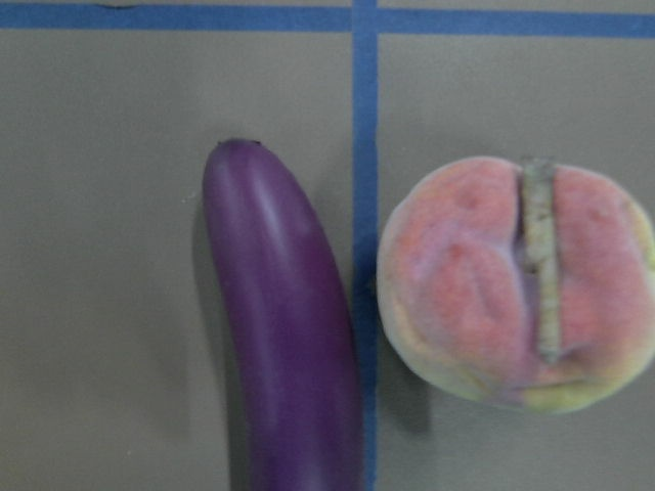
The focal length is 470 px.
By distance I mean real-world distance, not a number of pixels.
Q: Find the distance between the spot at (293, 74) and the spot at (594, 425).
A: 18.3 cm.
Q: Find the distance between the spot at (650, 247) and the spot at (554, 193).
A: 2.9 cm.
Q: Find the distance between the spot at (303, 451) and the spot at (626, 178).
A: 16.1 cm.
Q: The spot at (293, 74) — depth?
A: 18.5 cm.
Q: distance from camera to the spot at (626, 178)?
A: 18.9 cm.
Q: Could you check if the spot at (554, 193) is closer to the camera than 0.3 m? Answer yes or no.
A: Yes.
